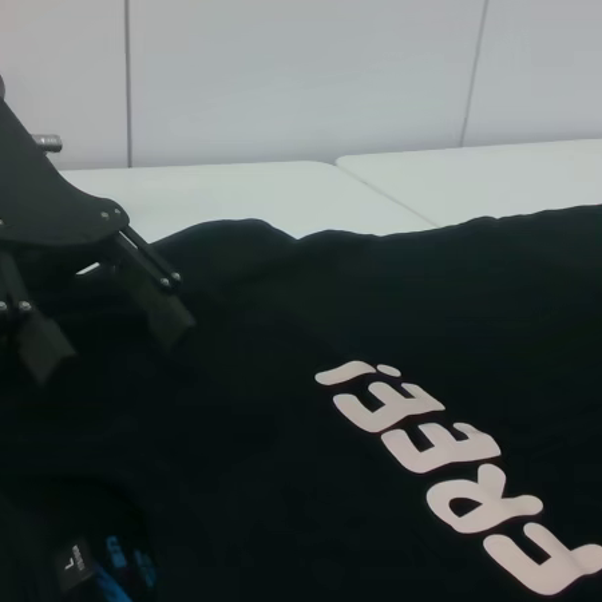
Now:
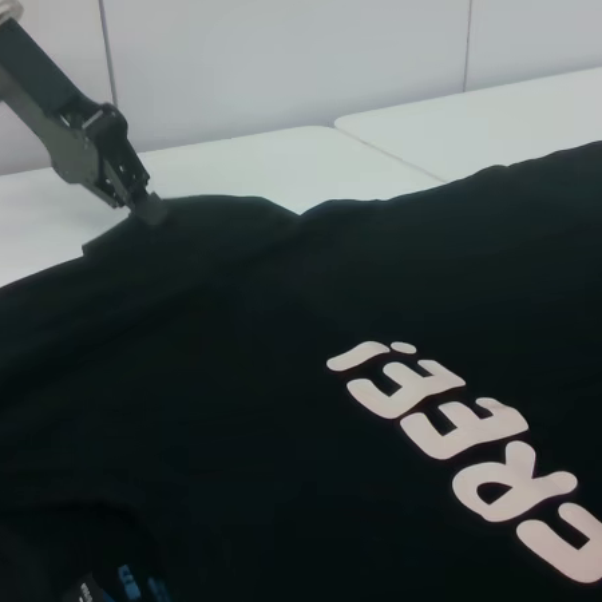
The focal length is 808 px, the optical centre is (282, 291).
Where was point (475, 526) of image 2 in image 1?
[446, 535]
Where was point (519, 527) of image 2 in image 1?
[486, 540]
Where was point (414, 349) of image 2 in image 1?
[398, 373]
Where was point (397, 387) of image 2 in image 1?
[381, 404]
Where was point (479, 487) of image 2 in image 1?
[451, 501]
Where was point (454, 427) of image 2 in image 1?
[431, 445]
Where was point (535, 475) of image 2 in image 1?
[504, 496]
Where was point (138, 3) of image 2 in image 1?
[163, 24]
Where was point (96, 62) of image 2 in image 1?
[117, 75]
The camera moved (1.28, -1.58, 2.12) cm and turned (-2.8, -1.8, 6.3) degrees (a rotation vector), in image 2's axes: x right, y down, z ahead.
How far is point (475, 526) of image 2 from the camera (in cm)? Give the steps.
In image 1: (446, 535)
Lens distortion: small
Corrected for the turn = (446, 535) rotated by (2.8, 1.8, -6.3) degrees = (494, 474)
Shift in y = 474 - 526 = -52 px
Pixels from centre = 474 - 291 = 183 px
Depth = (focal length * move down - pixels from centre * move ahead) / shift = (808 * (-1.58) - 183 * 2.12) / (-52) = (-1276.64 - 387.96) / (-52) = -1664.6 / (-52) = 32.0 cm
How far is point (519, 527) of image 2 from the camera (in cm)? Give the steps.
In image 1: (486, 540)
Lens distortion: small
Corrected for the turn = (486, 540) rotated by (2.8, 1.8, -6.3) degrees = (534, 474)
Shift in y = 474 - 527 = -53 px
Pixels from centre = 474 - 291 = 183 px
Depth = (focal length * move down - pixels from centre * move ahead) / shift = (808 * (-1.58) - 183 * 2.12) / (-53) = (-1276.64 - 387.96) / (-53) = -1664.6 / (-53) = 31.4 cm
